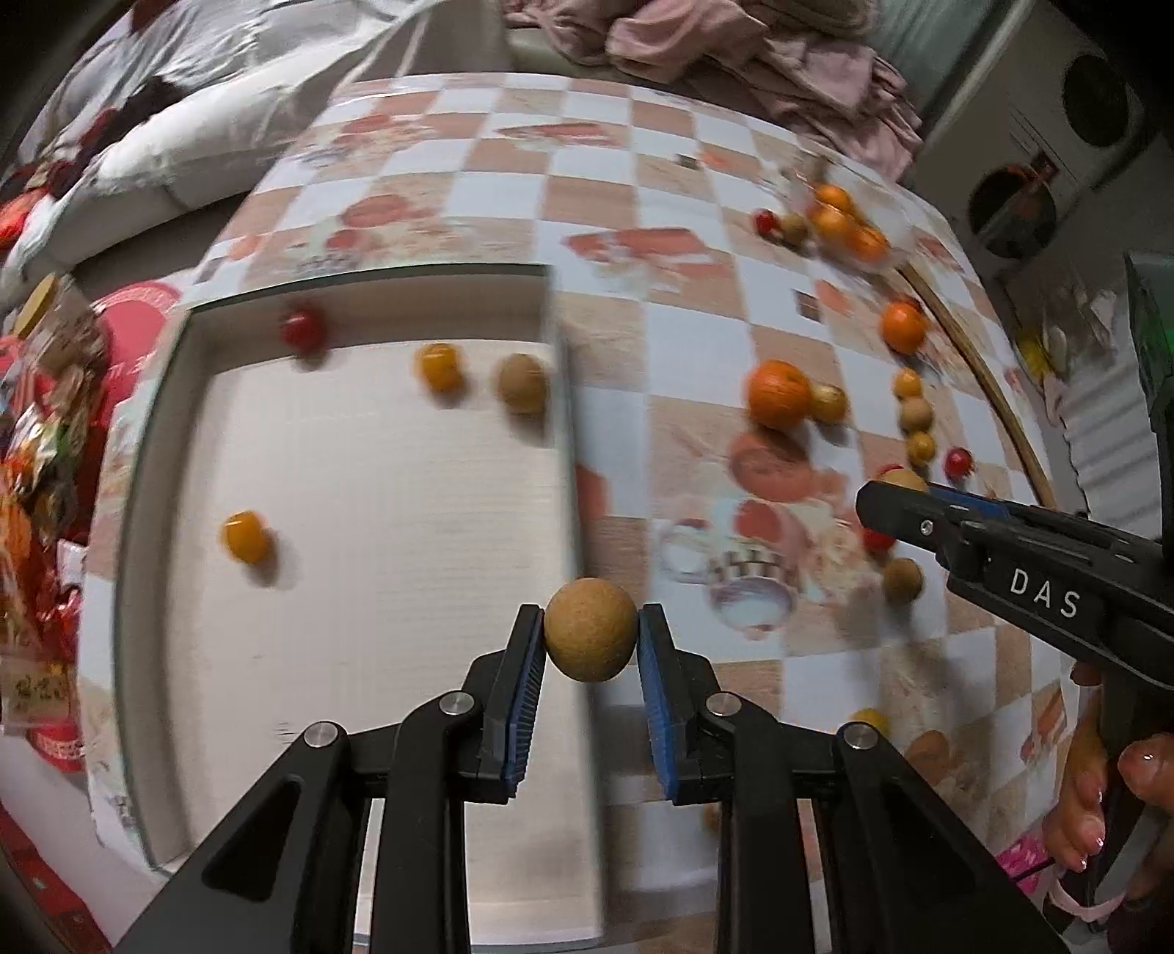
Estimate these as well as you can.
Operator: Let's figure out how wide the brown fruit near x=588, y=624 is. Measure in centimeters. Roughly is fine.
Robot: 2 centimeters
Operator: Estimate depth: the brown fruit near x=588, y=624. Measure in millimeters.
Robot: 106 millimeters
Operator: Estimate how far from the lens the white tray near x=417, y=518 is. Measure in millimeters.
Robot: 179 millimeters
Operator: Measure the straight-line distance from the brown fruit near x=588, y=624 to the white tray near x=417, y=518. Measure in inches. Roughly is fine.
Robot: 4 inches
